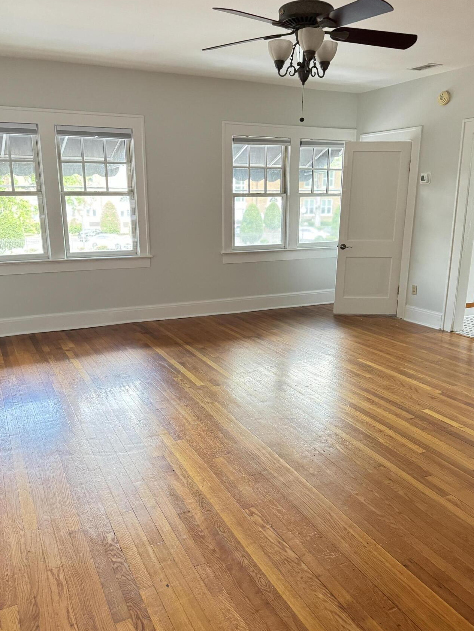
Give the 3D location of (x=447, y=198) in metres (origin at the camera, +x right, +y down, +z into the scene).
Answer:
(2.38, -1.32, 5.65)

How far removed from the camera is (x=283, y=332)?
567 centimetres

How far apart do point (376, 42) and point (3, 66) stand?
3799 millimetres

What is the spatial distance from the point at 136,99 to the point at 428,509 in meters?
5.11

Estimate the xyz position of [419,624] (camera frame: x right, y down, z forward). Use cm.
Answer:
(66, 111, 172)

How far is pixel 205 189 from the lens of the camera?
6.18 metres

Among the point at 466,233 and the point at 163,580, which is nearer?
the point at 163,580

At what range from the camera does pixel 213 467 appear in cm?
280

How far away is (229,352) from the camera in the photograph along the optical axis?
4921 mm

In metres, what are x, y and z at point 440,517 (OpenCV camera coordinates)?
(0.98, 0.98, 2.33)

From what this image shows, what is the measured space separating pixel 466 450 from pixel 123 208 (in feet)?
14.7

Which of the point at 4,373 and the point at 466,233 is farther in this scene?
the point at 466,233

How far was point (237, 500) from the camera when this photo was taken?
8.15 ft

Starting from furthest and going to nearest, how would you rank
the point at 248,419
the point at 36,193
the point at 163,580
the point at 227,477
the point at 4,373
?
the point at 36,193
the point at 4,373
the point at 248,419
the point at 227,477
the point at 163,580

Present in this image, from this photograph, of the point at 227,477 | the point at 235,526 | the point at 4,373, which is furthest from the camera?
the point at 4,373

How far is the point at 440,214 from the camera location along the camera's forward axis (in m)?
5.76

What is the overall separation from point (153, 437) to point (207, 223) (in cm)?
368

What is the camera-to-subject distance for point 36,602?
1.82 metres

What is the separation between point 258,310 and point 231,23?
11.6 feet

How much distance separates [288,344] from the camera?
17.1 feet

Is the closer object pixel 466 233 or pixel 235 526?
pixel 235 526

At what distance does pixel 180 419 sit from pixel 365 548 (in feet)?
5.36

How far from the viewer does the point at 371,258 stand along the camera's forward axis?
6.44 metres
